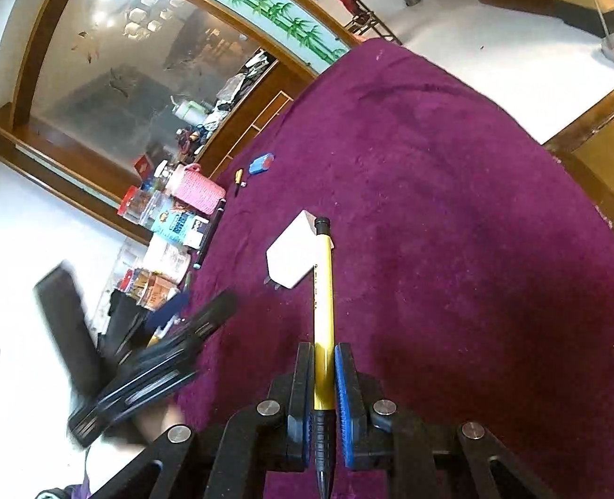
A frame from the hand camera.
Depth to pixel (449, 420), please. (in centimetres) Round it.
~11 cm
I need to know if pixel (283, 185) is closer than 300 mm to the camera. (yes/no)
no
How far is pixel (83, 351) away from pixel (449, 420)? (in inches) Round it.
~8 in
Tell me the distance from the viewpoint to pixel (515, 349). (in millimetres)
~99 mm
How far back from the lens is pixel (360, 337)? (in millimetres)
~178 mm
